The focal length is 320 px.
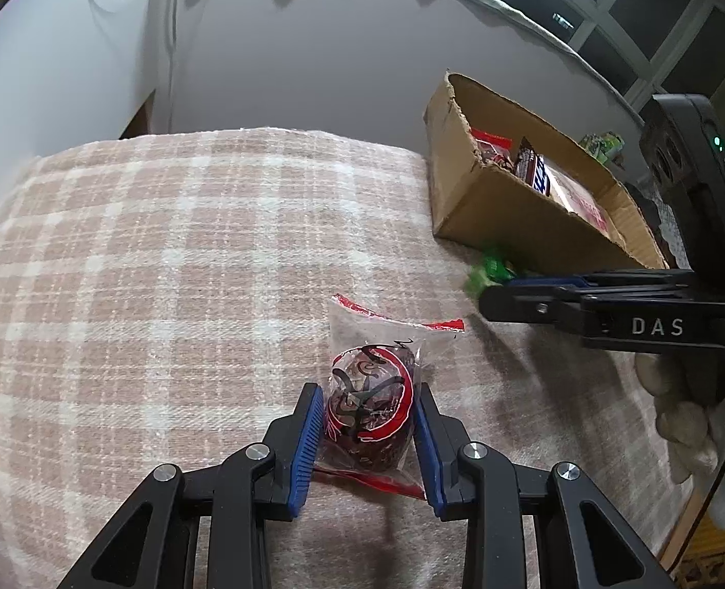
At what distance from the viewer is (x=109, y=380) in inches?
3.84

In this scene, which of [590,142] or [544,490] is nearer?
[544,490]

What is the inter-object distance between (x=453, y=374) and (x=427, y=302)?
41 mm

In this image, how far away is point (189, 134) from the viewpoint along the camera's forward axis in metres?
0.179

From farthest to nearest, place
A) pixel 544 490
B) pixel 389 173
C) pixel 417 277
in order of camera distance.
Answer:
pixel 389 173, pixel 417 277, pixel 544 490

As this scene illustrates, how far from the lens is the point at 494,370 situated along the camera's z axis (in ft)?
0.516

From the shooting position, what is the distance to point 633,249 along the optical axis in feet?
0.818

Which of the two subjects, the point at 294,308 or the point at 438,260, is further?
the point at 438,260

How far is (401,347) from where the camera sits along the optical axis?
0.111 metres

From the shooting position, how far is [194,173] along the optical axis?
16.3cm

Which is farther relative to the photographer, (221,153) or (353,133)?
(353,133)

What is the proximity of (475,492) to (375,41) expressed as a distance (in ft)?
2.170

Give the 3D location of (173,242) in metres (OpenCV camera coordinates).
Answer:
(-0.096, -0.028, 0.138)

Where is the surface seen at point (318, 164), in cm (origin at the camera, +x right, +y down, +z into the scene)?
(-3.0, -8.7, 19.7)

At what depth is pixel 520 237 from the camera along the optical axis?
7.04 inches

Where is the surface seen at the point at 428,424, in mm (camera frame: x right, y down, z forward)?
(20, 39, 88)

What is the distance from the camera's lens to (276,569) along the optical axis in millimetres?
81

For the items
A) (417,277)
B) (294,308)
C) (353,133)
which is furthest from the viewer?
(353,133)

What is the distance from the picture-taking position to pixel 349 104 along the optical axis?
0.581 metres

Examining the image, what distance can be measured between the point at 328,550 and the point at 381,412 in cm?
6.3

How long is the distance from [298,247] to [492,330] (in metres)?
0.118

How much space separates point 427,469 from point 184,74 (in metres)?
0.687

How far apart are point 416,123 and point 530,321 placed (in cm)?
65.9
